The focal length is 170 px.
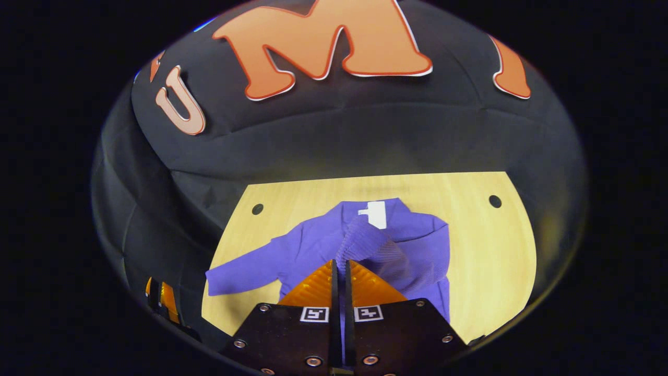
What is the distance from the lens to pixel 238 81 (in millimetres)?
225

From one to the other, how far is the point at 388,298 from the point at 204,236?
108.2 centimetres

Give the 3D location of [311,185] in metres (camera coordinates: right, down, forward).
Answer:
(-0.088, -0.029, 0.625)

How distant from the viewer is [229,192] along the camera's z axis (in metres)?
0.75

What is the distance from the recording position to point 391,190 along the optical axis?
0.52m

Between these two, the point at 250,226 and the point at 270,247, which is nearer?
the point at 270,247

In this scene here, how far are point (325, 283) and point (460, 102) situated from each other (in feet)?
1.34

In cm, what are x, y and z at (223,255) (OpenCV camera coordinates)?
(-40.9, 26.3, 47.2)

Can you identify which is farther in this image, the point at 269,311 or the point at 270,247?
the point at 270,247

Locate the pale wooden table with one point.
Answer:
[485, 245]

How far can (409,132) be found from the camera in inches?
13.55

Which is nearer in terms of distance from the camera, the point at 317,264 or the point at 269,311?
the point at 269,311

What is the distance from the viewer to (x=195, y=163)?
20.52 inches

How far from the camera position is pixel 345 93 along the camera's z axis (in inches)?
10.41

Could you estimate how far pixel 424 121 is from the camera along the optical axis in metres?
0.30

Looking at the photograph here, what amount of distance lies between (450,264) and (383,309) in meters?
0.38

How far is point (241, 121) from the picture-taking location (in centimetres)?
34.0

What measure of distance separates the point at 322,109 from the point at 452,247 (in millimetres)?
485
